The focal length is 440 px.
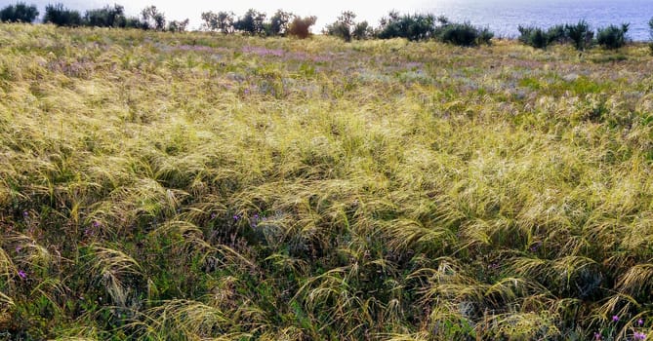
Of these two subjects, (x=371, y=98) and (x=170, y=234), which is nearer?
(x=170, y=234)

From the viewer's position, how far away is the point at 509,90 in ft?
33.1

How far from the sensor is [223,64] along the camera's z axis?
12.9m

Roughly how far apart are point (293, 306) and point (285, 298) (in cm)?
14

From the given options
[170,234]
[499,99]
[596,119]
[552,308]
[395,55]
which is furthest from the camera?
[395,55]

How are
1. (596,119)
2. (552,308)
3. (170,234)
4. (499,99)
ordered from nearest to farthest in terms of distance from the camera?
(552,308)
(170,234)
(596,119)
(499,99)

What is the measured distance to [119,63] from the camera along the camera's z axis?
1108 cm

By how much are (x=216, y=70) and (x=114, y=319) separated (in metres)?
9.51

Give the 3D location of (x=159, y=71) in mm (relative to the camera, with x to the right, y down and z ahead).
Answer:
(-3844, -2282, 10141)

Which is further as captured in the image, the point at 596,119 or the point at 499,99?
the point at 499,99

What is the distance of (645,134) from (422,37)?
33456 mm

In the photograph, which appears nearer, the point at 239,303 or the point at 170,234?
the point at 239,303

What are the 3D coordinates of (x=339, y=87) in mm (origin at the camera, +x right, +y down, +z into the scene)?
(295, -1940, 10234)

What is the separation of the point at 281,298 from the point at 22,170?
11.2ft

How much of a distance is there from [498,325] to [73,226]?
350cm

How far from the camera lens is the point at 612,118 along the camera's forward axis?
7.50 meters

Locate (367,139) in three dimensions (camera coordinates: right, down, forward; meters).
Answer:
(0.55, -0.41, 5.88)

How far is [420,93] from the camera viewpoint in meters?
9.98

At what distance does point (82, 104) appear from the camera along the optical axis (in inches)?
259

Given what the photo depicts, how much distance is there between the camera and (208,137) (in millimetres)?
5609

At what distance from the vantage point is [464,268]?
351 cm

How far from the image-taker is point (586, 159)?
523 centimetres

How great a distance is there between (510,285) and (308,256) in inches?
62.7
